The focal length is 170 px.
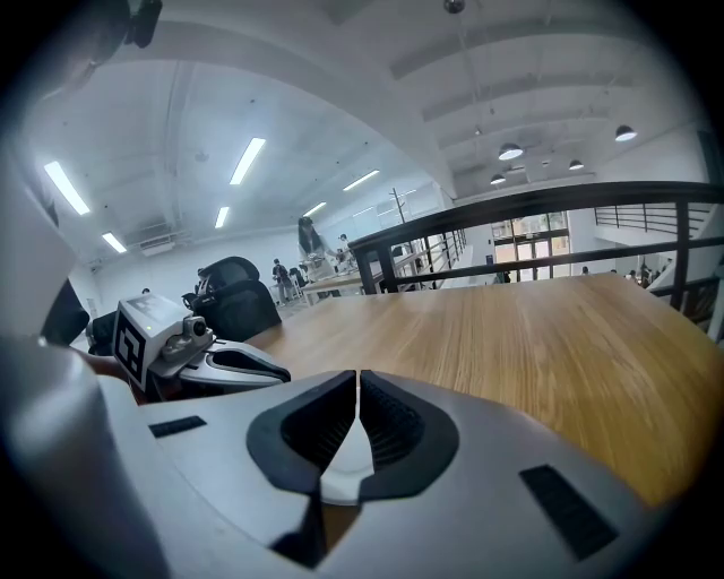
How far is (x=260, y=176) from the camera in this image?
3.796m

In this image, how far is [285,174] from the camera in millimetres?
4184

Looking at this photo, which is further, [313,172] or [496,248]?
[496,248]

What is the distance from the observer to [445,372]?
230 millimetres

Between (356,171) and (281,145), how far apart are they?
2826 millimetres

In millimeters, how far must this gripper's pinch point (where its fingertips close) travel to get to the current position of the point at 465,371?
212

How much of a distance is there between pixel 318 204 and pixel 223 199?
3591 millimetres

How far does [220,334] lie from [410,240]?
3.215ft

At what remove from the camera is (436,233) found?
0.633 metres

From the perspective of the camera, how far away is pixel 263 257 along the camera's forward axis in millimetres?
5688

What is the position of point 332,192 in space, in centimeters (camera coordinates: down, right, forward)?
(-380.3, -103.6, 616.7)

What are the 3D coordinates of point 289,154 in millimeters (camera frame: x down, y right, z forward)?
(-3340, -1712, 3407)

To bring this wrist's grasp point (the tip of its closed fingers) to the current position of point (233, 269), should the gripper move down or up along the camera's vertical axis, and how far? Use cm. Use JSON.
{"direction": "up", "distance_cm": 14.3}

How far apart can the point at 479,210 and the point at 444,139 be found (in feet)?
18.139

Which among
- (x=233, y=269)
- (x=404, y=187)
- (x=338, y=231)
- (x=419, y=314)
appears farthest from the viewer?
(x=338, y=231)

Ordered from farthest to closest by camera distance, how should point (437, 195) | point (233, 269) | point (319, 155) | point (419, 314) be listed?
point (437, 195) > point (319, 155) > point (233, 269) > point (419, 314)

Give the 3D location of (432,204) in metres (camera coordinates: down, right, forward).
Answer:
(-2.926, 2.551, 5.239)

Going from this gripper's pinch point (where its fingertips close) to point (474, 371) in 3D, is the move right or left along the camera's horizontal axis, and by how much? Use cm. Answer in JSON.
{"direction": "right", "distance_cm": 17.8}

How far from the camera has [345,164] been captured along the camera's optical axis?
4.695 m

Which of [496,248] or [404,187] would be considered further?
[496,248]

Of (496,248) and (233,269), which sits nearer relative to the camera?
(233,269)

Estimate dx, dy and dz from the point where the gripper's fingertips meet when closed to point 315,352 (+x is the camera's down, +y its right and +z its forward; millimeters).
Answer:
(107, -103, 306)

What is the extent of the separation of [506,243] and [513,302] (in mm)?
9299

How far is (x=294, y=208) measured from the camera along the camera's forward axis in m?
6.243

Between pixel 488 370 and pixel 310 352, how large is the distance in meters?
0.385

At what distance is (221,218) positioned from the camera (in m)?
3.579

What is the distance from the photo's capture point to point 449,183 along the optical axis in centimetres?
522.3
